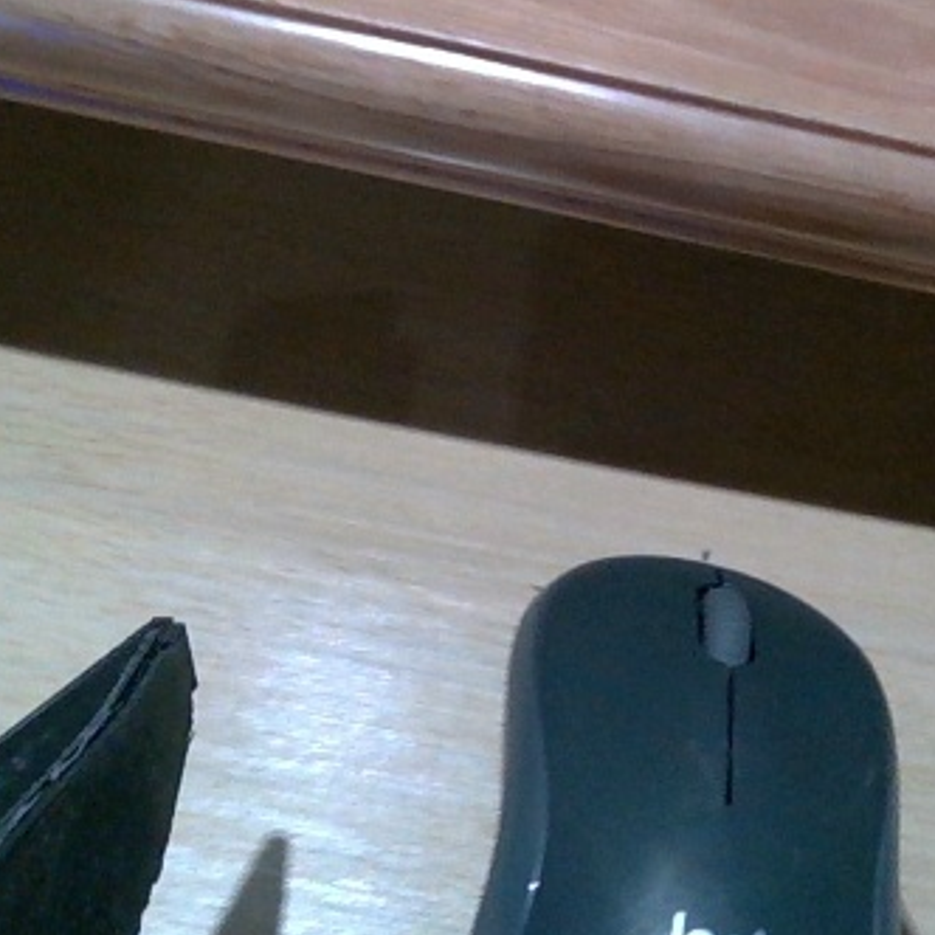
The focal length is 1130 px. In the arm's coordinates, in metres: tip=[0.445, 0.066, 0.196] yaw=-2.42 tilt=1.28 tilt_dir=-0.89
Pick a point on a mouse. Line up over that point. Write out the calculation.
Mouse: at (671, 849)
Where the gripper would land: (569, 830)
Error right in the image ≈ 0.011 m
Error up in the image ≈ -0.002 m
Image right, in the arm's axes = (cos(yaw), sin(yaw)) = (cos(-2.42), sin(-2.42)) = (-0.751, -0.661)
Image up, in the arm's axes = (-sin(yaw), cos(yaw)) = (0.661, -0.751)
Move = error right · image right + error up · image up = 0.011 · (-0.751, -0.661) + (-0.002) · (0.661, -0.751) = (-0.010, -0.006) m
Goal = tip + move = (0.445, 0.066) + (-0.010, -0.006) = (0.435, 0.060) m
Distance to move = √((-0.010)² + (-0.006)²) = 0.012 m
Lined up already (within 0.02 m)? 0.012 < 0.02, so yes
